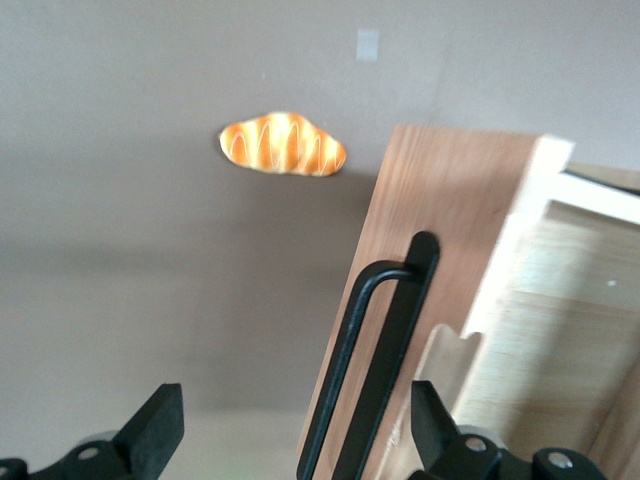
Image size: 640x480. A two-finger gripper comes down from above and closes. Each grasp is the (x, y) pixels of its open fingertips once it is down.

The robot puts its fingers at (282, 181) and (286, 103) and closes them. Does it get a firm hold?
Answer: Yes

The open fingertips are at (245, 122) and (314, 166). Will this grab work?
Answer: No

